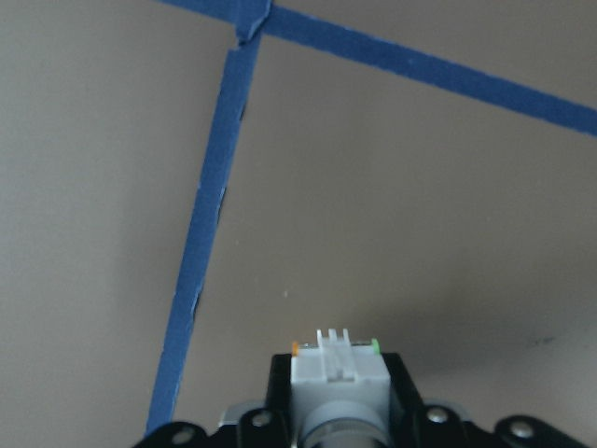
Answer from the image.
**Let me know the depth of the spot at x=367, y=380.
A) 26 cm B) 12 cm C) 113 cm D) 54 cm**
B

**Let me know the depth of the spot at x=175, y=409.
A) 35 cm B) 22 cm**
B

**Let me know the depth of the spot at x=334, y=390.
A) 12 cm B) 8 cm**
A

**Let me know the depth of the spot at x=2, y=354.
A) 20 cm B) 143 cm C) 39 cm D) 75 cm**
A

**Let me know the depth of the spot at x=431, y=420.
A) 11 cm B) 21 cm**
A

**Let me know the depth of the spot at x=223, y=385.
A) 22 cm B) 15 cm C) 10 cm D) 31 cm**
A

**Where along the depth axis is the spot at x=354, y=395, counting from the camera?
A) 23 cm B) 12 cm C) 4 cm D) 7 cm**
B

